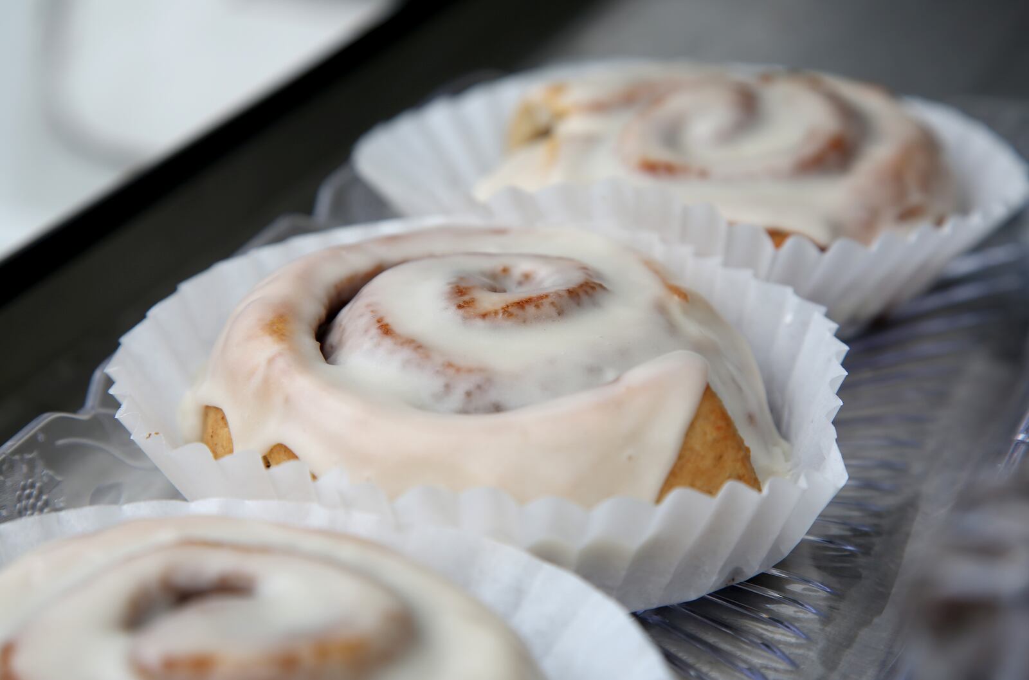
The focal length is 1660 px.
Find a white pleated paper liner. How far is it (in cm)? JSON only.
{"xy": [539, 525], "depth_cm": 23.8}
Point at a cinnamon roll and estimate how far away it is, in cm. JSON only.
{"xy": [491, 372], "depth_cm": 25.1}
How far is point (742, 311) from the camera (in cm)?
30.1
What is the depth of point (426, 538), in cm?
22.9
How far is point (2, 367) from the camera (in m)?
0.29
